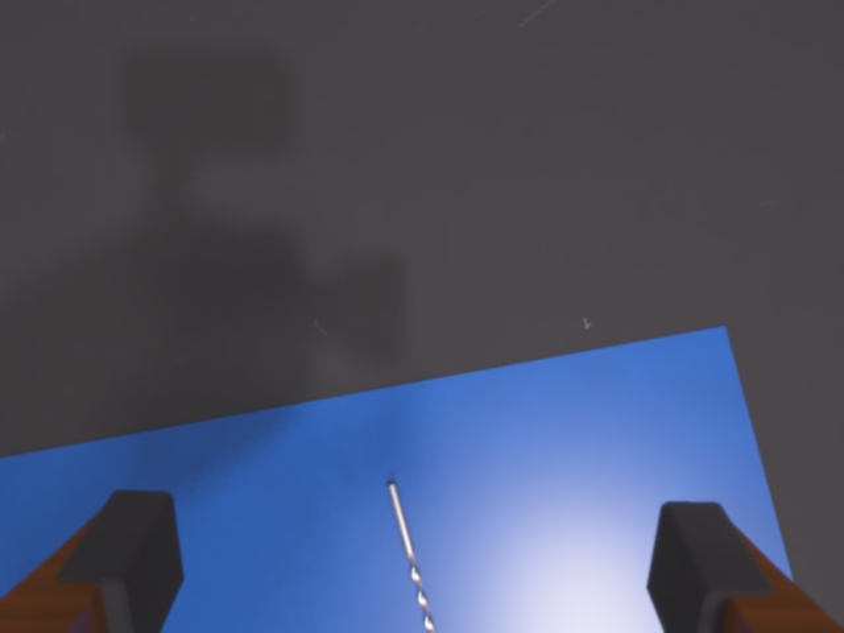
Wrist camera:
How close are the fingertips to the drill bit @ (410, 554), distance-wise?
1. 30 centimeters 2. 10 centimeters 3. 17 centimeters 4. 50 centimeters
3. 17 centimeters
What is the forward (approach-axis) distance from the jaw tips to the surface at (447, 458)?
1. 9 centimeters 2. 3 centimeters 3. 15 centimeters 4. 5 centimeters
3. 15 centimeters
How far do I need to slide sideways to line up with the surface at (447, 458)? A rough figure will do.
1 centimeter to the right
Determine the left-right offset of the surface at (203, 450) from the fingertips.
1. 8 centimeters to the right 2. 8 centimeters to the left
2. 8 centimeters to the left
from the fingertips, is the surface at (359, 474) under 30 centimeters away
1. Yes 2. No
1. Yes
